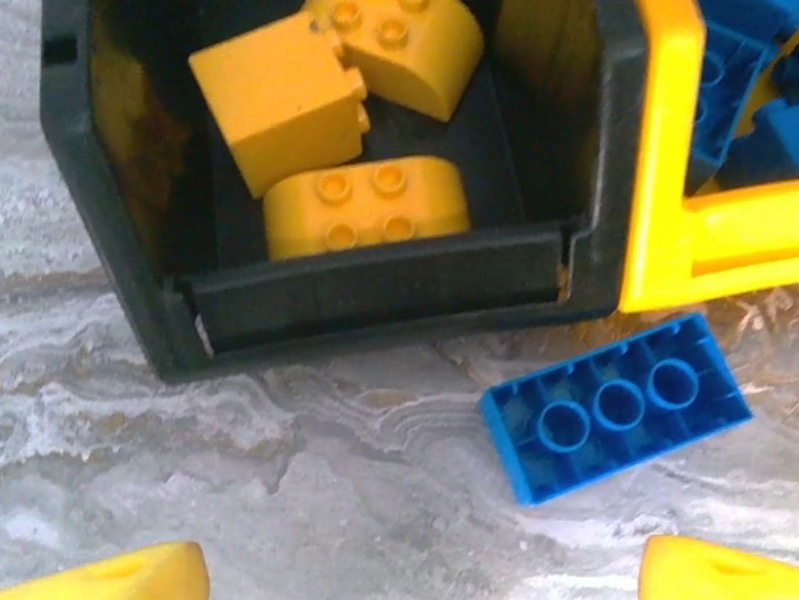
In which horizontal direction in the image should the gripper be moved to line up with the yellow bin near (711,244)?
=> Right.
If the yellow lego near (285,99) were slid to the yellow bin near (711,244), which way would it move in the image, down or up?
=> Down.
So in this shot, is the yellow bin near (711,244) right or left of the yellow lego near (285,99)?
=> Right.
In the photo, does the black bin near (545,157) lie right or left of the yellow brick near (413,38)?
=> Right.
Picture the gripper moving 10 centimeters forward the way it points: would its fingertips end up past the yellow brick near (413,38)?
=> Nope.
If the robot picked up the yellow bin near (711,244), which way would it have to carry it in the image to reach the yellow brick near (413,38), down or up?
=> Up.
